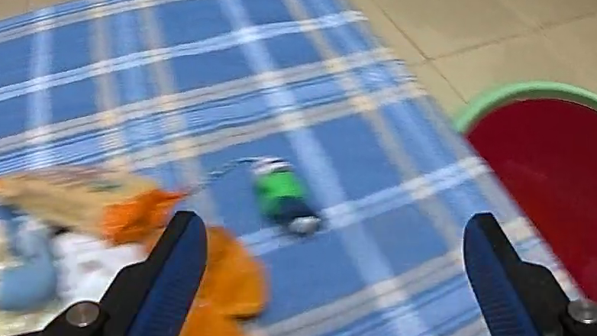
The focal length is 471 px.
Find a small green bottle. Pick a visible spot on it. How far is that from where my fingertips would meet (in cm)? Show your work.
Where the fingertips would meet: at (339, 220), depth ≈ 13.1 cm
Small green bottle: at (285, 197), depth ≈ 21.7 cm
Ahead = object depth − fingertip depth = 21.7 − 13.1 = 8.6 cm
Right of the fingertips ≈ -2.6 cm
Down from the fingertips ≈ 1.2 cm
Straight-line distance = √(ahead² + right² + down²) = √(8.6² + (-2.6)² + 1.2²) = 9.1 cm
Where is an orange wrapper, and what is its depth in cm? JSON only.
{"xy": [225, 312], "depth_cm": 17.2}
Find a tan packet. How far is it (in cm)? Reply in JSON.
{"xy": [79, 197], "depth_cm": 17.1}
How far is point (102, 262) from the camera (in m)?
0.15
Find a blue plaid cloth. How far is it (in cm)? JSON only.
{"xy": [316, 67], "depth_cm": 31.4}
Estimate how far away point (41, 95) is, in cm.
26.0
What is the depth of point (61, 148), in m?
0.23
